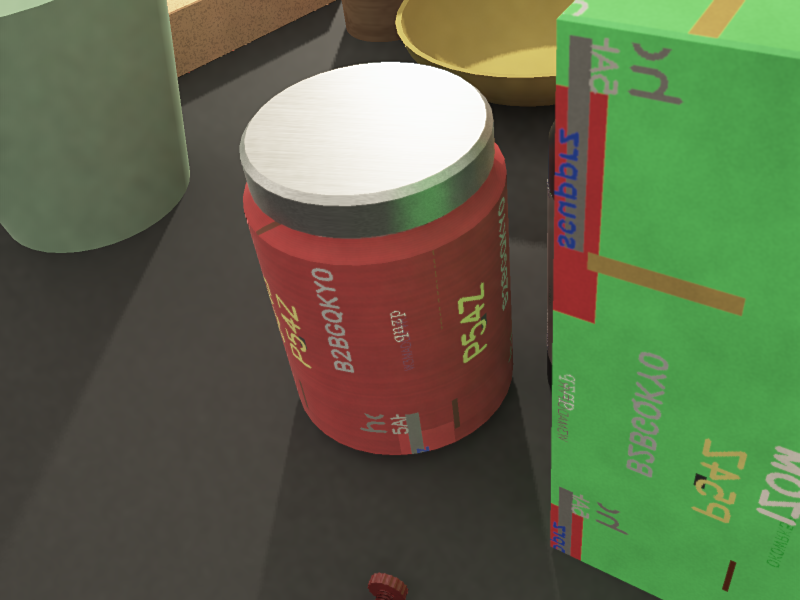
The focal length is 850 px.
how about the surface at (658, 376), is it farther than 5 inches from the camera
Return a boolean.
true
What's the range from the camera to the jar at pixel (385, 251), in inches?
The camera is 9.2 inches from the jar at pixel (385, 251).
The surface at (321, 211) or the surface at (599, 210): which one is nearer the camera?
I'd say the surface at (599, 210).
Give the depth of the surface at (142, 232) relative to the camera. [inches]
Looks like 16.4 inches.
